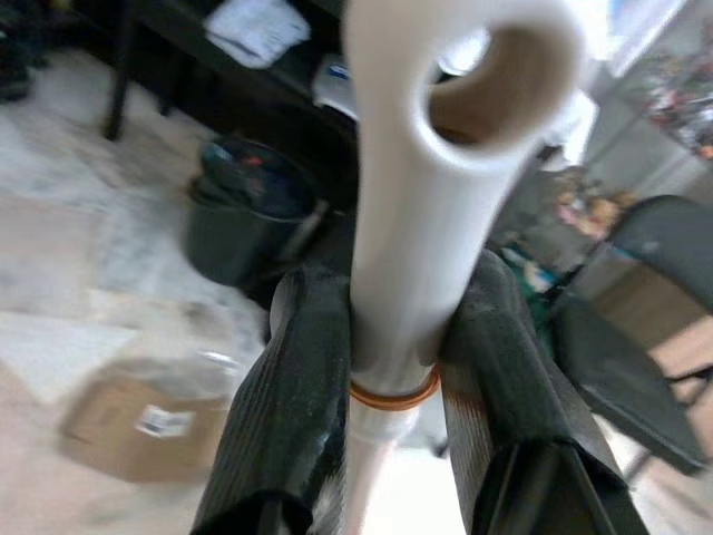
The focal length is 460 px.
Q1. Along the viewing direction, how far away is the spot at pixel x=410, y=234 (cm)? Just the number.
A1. 7

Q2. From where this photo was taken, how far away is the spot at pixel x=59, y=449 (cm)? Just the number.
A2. 76

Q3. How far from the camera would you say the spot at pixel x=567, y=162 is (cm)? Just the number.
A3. 103

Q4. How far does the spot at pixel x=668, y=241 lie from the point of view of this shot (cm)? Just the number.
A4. 104

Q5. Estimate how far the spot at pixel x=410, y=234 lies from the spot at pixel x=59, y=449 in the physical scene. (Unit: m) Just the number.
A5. 0.91

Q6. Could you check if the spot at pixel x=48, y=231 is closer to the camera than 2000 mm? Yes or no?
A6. yes

